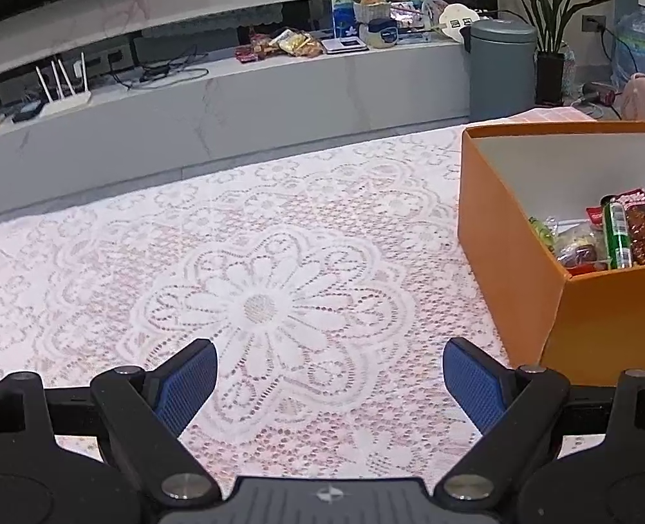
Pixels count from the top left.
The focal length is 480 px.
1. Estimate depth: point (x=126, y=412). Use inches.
That's 3.2 inches.
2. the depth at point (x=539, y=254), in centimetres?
26.6 centimetres or so.
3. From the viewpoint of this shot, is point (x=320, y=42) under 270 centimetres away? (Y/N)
Y
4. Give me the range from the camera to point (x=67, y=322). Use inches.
Somewhere near 16.7 inches.
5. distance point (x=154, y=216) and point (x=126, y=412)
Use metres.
Around 0.525 metres, point to point.
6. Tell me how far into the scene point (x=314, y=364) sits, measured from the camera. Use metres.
Approximately 0.363 metres.
